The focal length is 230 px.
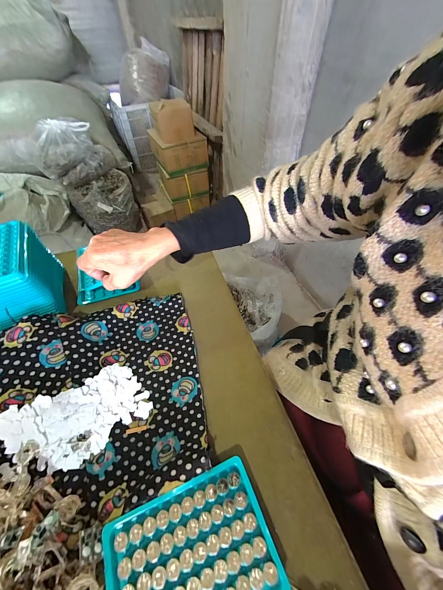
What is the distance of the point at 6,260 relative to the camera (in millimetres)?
279

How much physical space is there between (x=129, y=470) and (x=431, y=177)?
1.171 feet

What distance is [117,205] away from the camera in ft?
4.383

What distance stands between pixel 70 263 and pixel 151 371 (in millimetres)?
278

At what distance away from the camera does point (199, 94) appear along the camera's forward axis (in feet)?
5.665

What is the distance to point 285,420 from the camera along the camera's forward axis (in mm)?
266

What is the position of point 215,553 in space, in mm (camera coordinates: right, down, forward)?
(-5, 213, 188)

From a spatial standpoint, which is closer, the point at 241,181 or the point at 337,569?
the point at 337,569

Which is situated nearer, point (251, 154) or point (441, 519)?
point (441, 519)

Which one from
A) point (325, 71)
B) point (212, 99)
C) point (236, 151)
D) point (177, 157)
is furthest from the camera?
point (212, 99)

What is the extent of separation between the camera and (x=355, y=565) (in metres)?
0.197

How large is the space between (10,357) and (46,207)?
1.323 metres

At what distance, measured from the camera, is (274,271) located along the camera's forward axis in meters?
1.376

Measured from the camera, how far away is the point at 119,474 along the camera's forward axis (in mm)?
231

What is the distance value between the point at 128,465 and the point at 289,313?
1.137 metres

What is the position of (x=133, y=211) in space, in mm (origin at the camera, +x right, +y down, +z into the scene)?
(-578, -549, 1494)

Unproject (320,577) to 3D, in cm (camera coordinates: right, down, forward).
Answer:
(8.4, 24.0, 19.3)

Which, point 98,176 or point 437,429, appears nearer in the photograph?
point 437,429

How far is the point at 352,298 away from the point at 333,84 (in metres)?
0.961

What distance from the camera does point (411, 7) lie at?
577mm

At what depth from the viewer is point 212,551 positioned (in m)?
0.189

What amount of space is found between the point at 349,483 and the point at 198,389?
0.209 meters

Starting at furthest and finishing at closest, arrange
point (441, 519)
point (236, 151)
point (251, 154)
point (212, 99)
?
1. point (212, 99)
2. point (236, 151)
3. point (251, 154)
4. point (441, 519)
